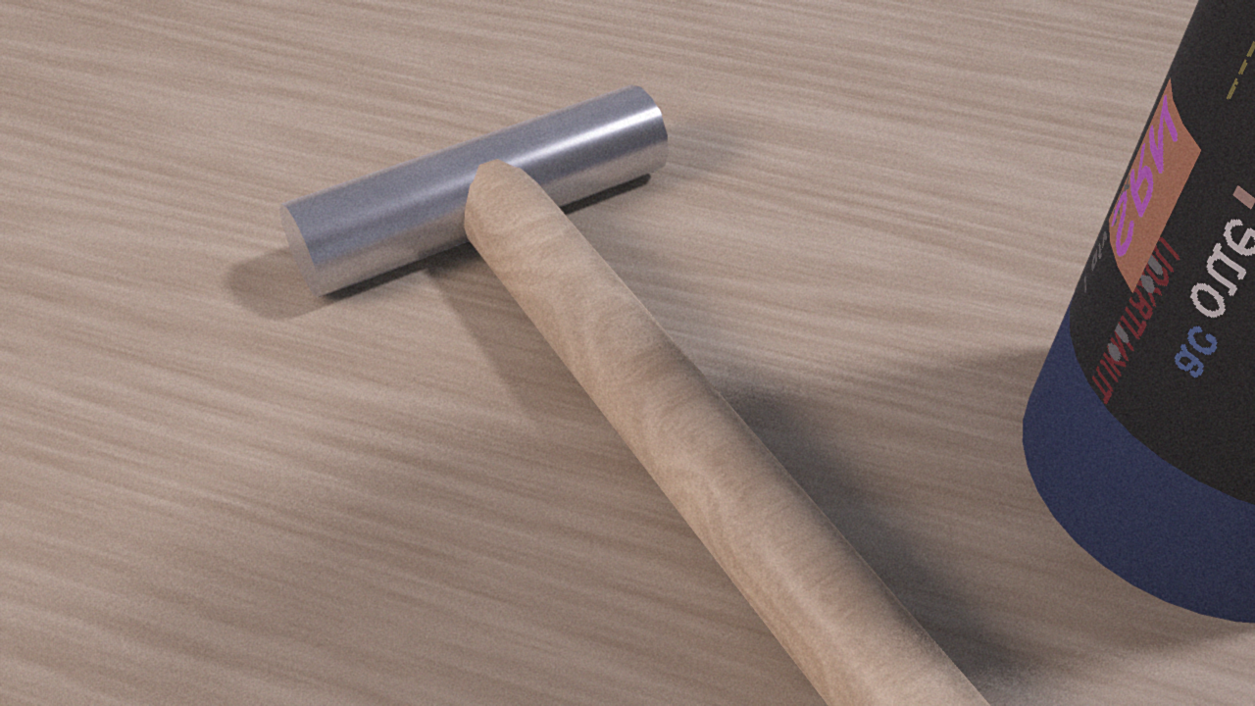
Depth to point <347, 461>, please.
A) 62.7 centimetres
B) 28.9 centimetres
B)
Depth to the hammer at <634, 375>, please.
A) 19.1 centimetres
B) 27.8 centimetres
B)
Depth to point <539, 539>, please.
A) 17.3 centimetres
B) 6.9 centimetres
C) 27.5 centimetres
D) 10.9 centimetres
C)
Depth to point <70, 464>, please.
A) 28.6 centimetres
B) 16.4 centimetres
A)
